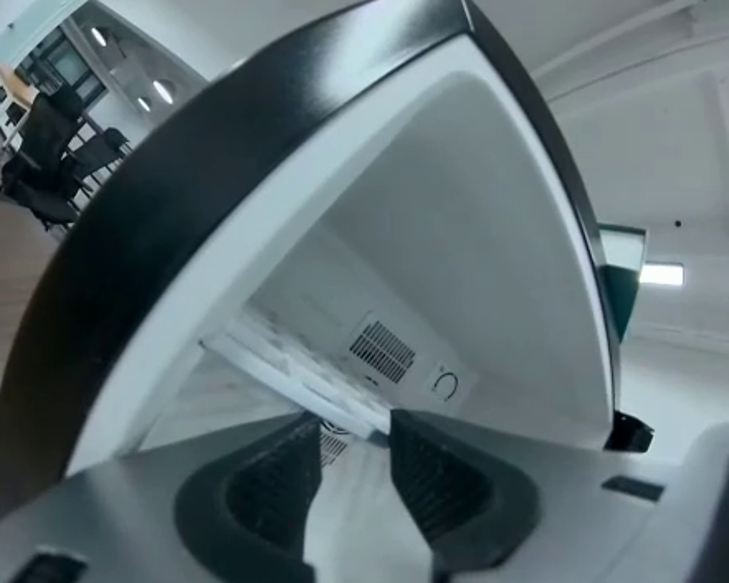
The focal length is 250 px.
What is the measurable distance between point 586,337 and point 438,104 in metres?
0.15

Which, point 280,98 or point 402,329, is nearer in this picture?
point 280,98

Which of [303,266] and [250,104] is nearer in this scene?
[250,104]

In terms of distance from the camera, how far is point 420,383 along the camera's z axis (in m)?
0.33

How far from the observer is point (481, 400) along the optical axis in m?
0.34

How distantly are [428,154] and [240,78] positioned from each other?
0.263 feet

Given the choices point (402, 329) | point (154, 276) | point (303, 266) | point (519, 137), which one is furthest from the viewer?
point (402, 329)

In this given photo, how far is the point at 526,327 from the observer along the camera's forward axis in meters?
0.16

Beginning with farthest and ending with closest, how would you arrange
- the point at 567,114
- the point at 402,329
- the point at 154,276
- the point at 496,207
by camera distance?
the point at 567,114
the point at 402,329
the point at 496,207
the point at 154,276

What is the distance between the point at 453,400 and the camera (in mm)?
356

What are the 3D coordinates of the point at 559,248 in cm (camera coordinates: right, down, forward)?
(8.5, -1.8, 9.2)

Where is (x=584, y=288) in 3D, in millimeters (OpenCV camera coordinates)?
(108, -1, 99)

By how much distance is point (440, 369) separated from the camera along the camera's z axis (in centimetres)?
33.7

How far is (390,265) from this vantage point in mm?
236

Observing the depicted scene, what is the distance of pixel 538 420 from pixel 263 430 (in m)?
0.34

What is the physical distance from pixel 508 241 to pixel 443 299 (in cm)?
11.7

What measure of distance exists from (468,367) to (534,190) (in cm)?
32.8

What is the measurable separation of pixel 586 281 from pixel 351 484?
1.210ft

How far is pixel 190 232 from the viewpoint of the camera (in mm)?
35

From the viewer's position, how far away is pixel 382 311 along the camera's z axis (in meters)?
0.29

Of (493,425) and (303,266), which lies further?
(493,425)

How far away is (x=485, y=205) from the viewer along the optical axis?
0.10 metres

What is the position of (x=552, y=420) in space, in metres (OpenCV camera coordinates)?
(0.233, 0.161, 0.246)
